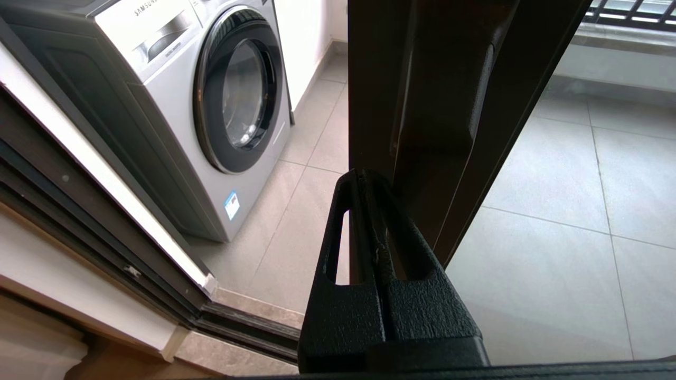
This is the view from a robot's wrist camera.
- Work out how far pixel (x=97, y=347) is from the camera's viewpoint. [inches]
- ~42.4 inches.
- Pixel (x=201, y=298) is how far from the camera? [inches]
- ~44.2 inches.
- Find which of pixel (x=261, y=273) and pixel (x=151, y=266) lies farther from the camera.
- Pixel (x=261, y=273).
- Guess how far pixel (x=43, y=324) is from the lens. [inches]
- ~37.1 inches.
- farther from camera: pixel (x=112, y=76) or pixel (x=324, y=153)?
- Pixel (x=324, y=153).
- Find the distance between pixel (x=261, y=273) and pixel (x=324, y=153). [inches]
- ~23.4 inches.
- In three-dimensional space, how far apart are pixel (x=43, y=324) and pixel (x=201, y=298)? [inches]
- ~16.2 inches.
